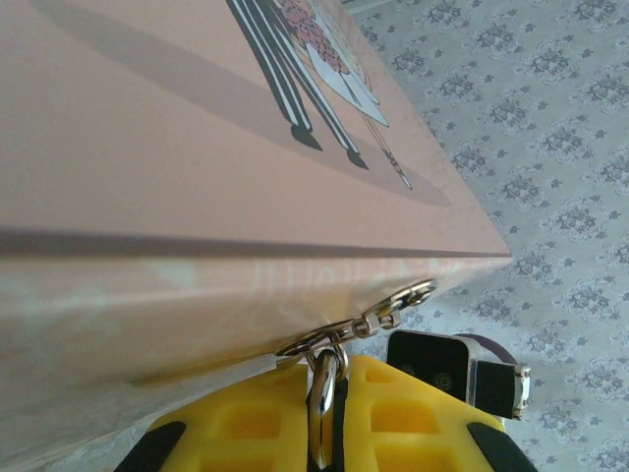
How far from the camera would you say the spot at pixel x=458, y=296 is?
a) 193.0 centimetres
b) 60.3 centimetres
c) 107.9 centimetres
b
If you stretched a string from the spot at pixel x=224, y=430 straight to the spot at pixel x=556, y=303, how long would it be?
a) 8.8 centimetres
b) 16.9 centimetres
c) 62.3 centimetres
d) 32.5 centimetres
c
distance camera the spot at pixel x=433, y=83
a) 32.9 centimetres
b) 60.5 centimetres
b
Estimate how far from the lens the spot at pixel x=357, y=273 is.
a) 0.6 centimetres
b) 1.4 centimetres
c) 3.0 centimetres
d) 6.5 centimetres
d
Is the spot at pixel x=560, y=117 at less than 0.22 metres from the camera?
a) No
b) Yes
a
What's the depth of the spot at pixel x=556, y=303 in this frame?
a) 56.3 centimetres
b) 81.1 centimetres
a
